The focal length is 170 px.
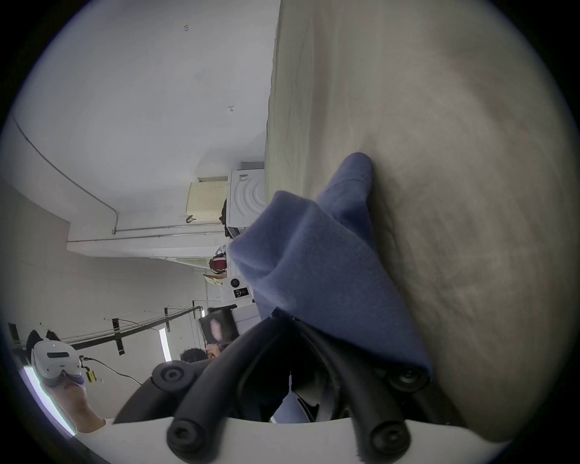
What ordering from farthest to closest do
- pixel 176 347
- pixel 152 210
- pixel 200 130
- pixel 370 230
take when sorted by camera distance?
pixel 176 347
pixel 152 210
pixel 200 130
pixel 370 230

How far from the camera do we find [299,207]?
0.065 m

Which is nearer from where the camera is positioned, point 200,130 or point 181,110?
point 181,110

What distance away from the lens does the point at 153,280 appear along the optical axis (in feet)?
8.774

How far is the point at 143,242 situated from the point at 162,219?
20.21 inches

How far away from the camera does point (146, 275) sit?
104.18 inches

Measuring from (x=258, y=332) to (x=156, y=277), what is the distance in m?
3.874

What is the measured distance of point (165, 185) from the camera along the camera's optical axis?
64.70 inches

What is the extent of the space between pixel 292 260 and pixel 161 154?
1.800 metres

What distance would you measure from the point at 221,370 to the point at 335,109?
6.53 inches

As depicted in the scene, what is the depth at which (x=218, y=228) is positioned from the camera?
2.248 m

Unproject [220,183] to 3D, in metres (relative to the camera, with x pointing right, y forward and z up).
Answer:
(-0.738, 1.673, 0.512)

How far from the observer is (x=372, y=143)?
0.075 m

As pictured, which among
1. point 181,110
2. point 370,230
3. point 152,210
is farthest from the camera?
point 152,210

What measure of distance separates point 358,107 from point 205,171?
187.3 centimetres

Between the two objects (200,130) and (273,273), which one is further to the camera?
(200,130)

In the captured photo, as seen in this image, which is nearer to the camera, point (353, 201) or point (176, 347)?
point (353, 201)

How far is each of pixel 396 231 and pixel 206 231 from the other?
97.56 inches

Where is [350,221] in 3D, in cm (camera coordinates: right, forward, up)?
(2.7, 7.2, 0.5)

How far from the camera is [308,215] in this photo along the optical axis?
6.4 cm

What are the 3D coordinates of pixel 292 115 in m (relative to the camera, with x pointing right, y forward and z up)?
(0.004, 0.238, 0.190)

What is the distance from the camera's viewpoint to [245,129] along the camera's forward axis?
1157mm

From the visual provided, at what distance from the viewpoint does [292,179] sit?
0.941 feet
